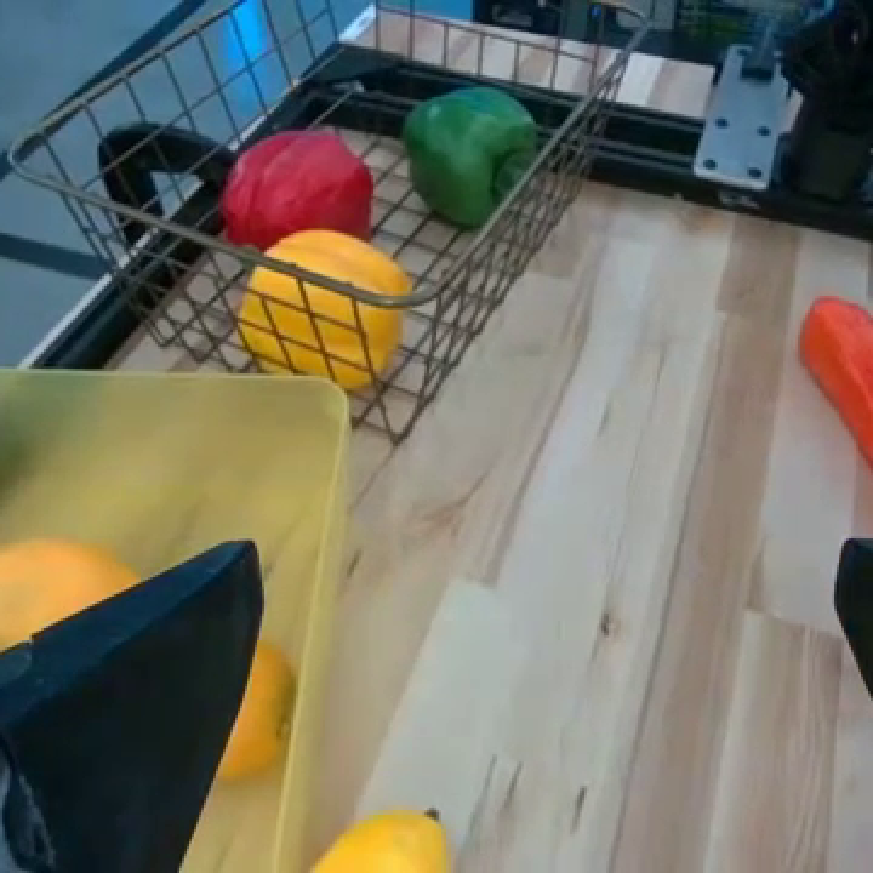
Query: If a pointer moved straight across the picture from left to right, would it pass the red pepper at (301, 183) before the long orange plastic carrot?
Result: yes
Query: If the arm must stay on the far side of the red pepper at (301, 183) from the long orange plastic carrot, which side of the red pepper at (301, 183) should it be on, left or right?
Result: left
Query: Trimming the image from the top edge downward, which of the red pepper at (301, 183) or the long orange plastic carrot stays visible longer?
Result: the long orange plastic carrot
